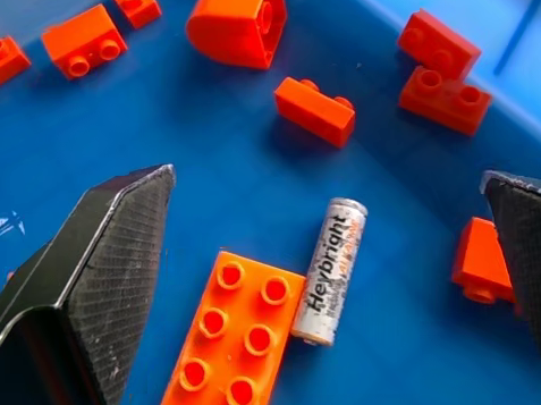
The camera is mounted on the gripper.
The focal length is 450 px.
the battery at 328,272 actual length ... 4.8 cm
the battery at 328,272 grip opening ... 1.4 cm
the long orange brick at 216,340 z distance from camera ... 14.0 cm
